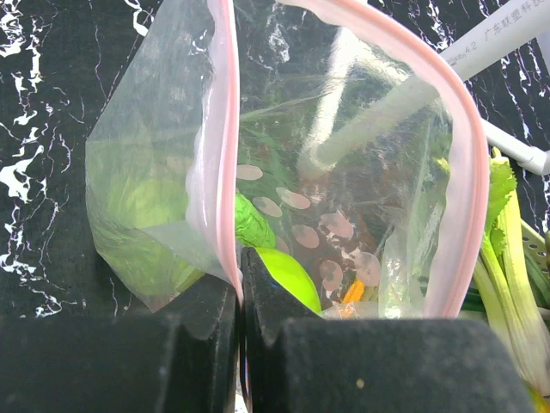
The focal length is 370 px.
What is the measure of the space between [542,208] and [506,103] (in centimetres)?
17.9

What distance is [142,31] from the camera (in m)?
0.42

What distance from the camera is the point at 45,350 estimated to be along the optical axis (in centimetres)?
3.0

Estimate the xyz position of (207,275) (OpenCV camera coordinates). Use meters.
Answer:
(-0.020, 0.020, 0.107)

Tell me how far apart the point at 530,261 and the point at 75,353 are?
0.54m

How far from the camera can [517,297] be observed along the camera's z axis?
42.7 cm

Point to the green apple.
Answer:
(289, 277)

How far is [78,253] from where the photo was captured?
0.33 m

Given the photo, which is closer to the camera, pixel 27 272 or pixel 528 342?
pixel 27 272

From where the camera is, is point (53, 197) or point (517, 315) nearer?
point (53, 197)

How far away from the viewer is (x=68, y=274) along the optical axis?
0.32 m

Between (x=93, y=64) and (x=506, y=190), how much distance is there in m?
0.45

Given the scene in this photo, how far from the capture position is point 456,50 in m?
0.24

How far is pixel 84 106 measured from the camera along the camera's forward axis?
0.37 m

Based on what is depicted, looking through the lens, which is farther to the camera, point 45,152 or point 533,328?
point 533,328

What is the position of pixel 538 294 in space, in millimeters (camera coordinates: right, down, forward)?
(316, 106, 467)

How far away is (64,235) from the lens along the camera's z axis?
1.086 feet

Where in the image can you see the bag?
(335, 163)

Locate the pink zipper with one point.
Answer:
(226, 155)

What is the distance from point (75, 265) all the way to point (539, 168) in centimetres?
64.7
